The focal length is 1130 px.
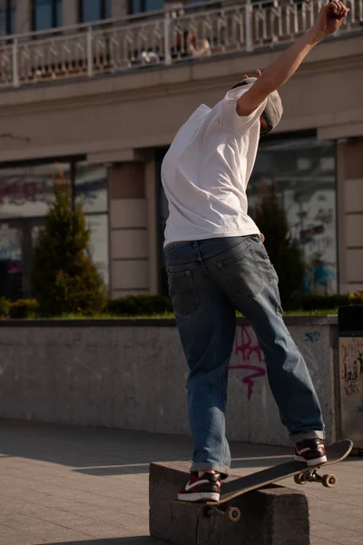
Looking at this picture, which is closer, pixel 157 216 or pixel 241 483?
pixel 241 483

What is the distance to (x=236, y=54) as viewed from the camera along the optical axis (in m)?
18.5

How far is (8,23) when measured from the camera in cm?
2539

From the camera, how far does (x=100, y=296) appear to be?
14320 millimetres

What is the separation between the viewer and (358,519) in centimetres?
597

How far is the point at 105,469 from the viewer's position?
27.3ft

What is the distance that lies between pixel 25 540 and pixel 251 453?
373 cm

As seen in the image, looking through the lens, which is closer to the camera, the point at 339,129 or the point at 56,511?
the point at 56,511

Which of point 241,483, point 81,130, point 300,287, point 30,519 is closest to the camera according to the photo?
point 241,483

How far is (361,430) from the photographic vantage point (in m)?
8.69

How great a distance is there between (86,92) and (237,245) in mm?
15942

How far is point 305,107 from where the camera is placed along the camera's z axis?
1798 centimetres

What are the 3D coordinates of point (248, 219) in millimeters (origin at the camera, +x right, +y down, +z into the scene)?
(291, -232, 4934)

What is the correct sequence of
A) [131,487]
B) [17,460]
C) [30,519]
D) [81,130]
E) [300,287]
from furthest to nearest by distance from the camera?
[81,130] → [300,287] → [17,460] → [131,487] → [30,519]

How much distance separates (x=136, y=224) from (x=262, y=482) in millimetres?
15925

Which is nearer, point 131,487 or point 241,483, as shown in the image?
point 241,483

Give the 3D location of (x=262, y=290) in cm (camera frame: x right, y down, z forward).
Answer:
(35, 8, 486)

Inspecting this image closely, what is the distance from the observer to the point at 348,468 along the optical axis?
7977 millimetres

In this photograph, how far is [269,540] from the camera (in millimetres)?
4738

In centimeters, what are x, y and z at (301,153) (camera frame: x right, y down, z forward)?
(202, -199, 1898)

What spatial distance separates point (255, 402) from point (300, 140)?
9.93m

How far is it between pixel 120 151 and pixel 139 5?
4.43 meters

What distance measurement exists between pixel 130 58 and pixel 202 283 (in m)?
16.2
